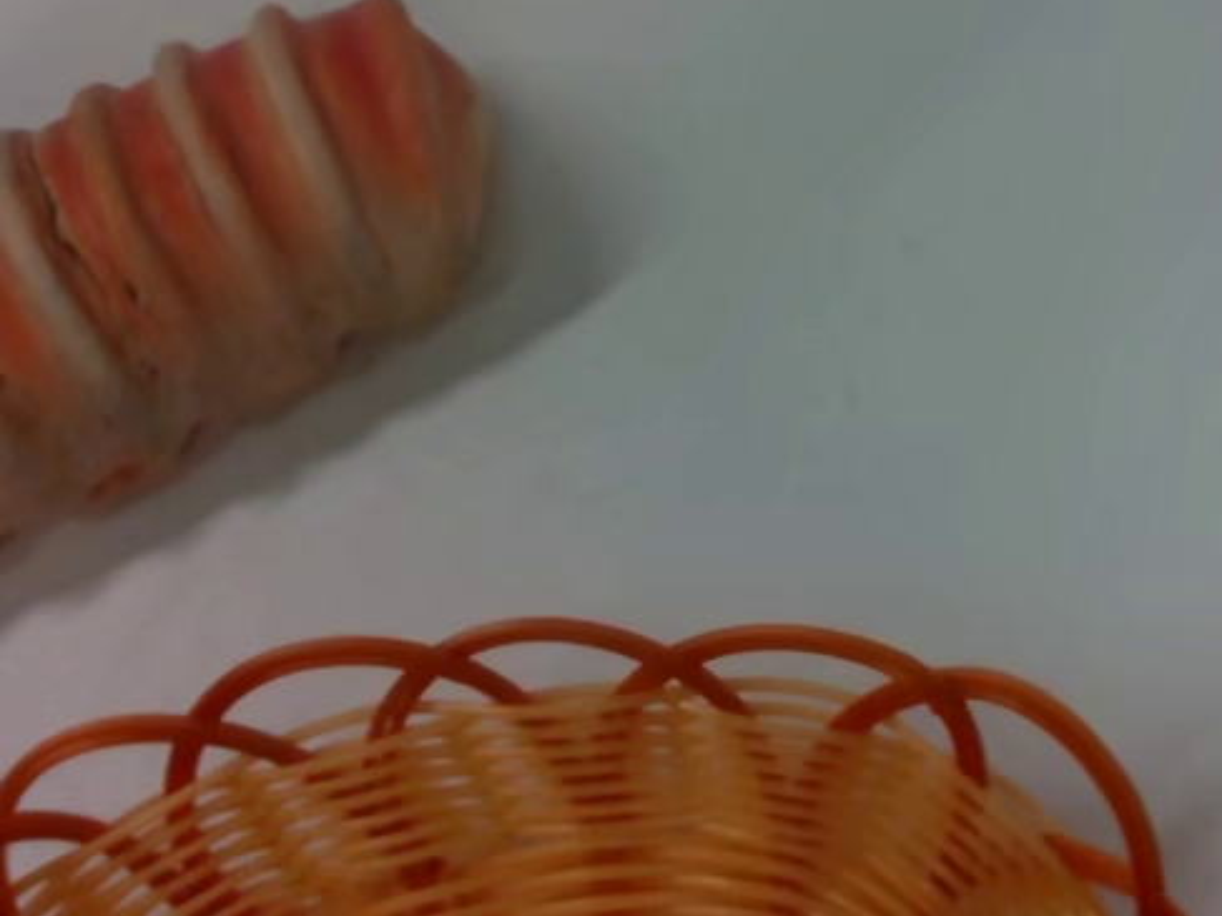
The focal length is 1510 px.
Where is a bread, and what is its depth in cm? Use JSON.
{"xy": [217, 244], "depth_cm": 23.6}
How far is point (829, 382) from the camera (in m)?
0.25
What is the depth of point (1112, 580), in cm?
23.3
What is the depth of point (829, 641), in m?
0.22
